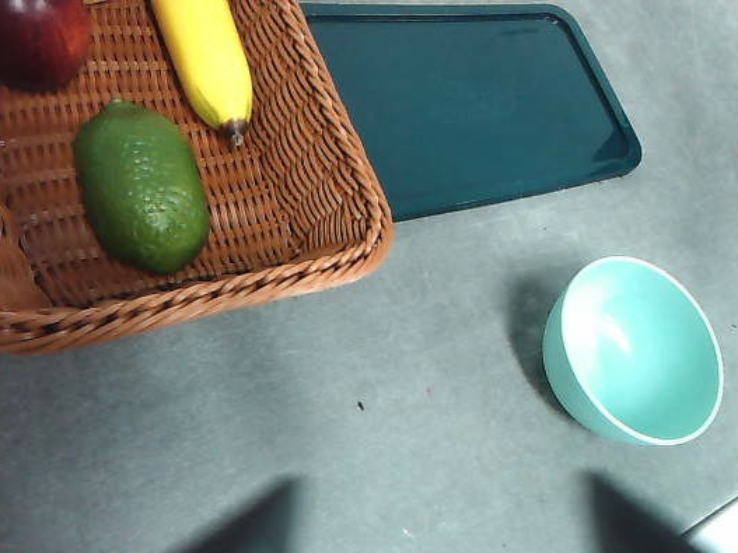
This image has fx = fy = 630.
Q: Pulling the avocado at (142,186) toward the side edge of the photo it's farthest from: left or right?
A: right
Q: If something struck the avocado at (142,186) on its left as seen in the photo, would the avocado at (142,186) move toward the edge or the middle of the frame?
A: the middle
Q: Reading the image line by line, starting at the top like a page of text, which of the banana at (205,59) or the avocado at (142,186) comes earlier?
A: the banana
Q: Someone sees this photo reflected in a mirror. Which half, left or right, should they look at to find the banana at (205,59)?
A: right
